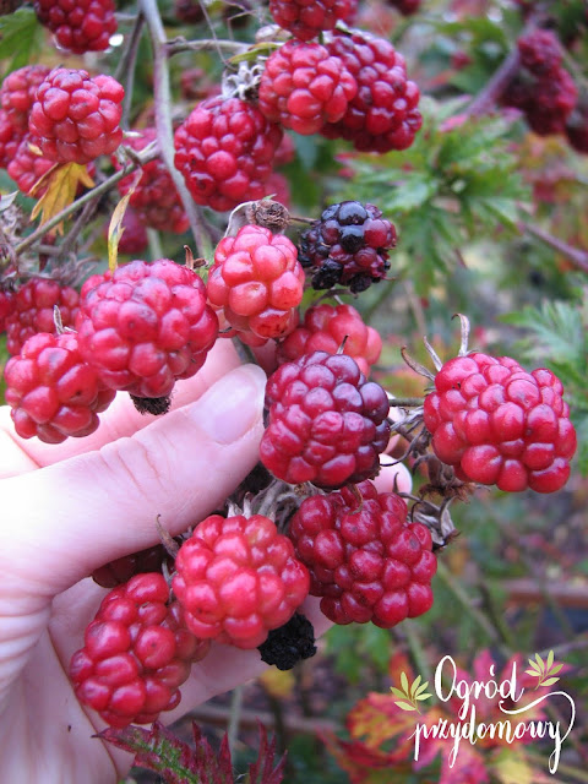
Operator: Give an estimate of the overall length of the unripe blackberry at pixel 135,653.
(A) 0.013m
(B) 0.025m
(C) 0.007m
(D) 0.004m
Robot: B
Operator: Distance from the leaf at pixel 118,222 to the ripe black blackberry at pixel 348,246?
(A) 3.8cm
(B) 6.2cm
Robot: A
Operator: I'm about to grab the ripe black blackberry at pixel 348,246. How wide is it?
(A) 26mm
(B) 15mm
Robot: B
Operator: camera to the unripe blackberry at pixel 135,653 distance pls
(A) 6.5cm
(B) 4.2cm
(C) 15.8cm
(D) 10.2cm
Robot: C
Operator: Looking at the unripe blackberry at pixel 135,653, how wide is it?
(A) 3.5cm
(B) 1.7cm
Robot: B
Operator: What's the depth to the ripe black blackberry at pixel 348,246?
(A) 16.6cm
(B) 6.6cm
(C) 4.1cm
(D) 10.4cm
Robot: A
